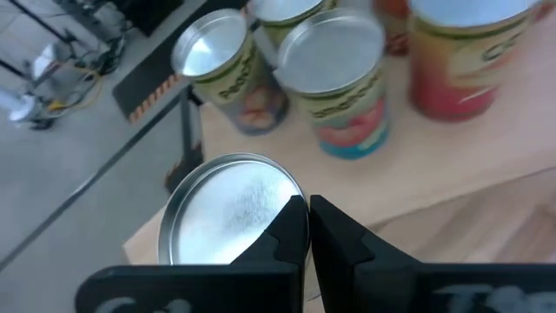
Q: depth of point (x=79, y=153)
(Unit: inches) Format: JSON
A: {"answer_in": 88.9}
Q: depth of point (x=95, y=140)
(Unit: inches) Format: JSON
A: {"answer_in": 88.2}
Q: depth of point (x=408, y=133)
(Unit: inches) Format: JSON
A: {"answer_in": 9.5}
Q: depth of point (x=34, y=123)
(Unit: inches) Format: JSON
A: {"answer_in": 107.6}
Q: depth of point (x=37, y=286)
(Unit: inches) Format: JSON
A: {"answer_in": 72.3}
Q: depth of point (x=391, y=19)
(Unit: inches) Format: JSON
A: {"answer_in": 9.1}
